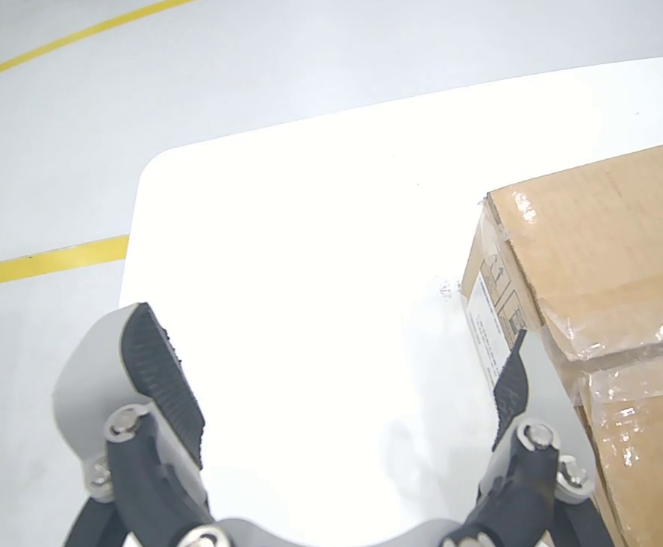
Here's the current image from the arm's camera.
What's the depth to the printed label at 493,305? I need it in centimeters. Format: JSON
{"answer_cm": 26}

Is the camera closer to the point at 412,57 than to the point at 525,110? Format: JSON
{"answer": false}

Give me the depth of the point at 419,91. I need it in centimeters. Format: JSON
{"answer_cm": 142}

